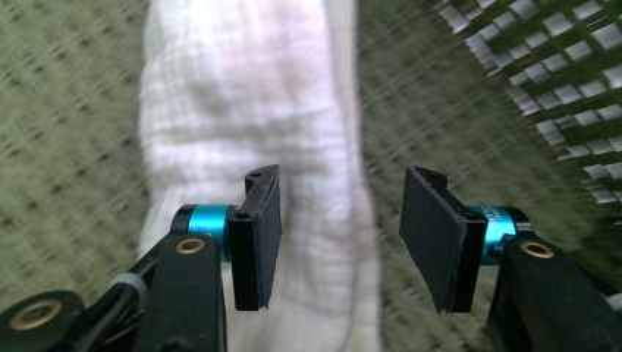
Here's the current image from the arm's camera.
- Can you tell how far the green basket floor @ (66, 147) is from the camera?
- 12.9 centimetres
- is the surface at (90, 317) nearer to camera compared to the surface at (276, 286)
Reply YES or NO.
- YES
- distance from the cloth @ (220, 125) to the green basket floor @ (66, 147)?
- 6.4 centimetres
